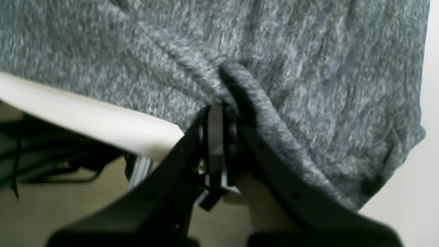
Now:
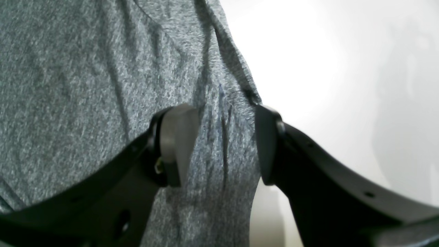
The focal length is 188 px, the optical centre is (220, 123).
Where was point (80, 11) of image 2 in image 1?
out of view
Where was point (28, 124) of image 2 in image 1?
out of view
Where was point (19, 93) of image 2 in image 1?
out of view
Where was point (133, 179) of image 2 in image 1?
on the gripper
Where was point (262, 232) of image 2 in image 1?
out of view
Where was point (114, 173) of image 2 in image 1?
on the gripper
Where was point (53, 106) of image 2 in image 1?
out of view
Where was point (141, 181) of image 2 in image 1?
on the gripper
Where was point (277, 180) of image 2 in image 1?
on the gripper
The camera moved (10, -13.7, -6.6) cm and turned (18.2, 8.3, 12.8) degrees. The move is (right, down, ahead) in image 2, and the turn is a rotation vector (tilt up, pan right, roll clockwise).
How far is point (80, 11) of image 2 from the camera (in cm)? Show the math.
Same point in image 1: out of view, so can't triangulate
Depth by eye ≈ 19.4 cm
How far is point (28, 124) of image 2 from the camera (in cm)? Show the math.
Same point in image 1: out of view, so can't triangulate
Depth by eye ≈ 17.6 cm
